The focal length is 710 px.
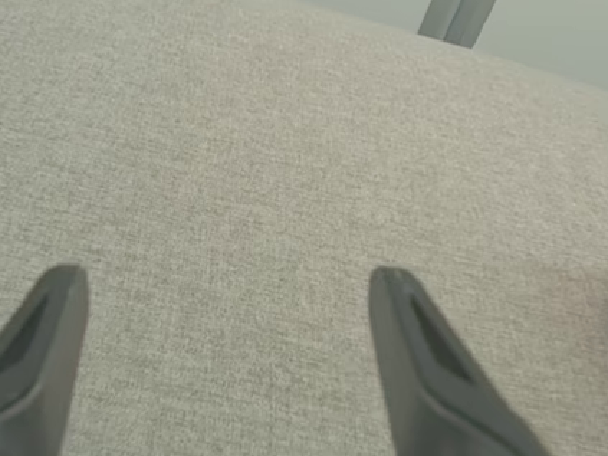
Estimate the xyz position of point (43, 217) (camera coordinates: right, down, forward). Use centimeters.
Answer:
(-8.2, -0.3, 21.4)

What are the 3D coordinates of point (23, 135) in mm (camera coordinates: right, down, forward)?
(-99, -33, 241)

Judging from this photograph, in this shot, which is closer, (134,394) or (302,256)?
(134,394)

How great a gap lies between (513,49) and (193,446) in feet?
2.25

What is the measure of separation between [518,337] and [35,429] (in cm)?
19.4

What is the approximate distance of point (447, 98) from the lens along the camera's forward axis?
365 mm

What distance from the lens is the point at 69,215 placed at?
0.22 metres

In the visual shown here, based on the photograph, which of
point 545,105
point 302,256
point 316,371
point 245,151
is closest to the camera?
point 316,371

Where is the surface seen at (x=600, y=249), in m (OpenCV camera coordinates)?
(0.119, 0.009, 0.301)

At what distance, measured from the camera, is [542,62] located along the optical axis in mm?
782

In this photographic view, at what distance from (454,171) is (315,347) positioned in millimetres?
131

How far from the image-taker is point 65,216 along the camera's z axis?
0.22 m

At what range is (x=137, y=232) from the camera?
0.729 ft

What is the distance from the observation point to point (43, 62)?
0.917ft

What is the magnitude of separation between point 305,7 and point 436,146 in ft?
0.47

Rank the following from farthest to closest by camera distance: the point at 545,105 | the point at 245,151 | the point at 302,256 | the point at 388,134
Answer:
the point at 545,105 > the point at 388,134 > the point at 245,151 > the point at 302,256

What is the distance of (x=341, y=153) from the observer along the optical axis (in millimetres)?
295

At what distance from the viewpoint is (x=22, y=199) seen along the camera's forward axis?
0.712ft

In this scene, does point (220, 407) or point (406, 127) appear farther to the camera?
point (406, 127)

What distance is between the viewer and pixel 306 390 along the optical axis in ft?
0.66

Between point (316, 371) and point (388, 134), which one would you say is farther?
point (388, 134)

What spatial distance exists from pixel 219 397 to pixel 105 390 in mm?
31

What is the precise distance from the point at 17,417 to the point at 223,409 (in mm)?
113
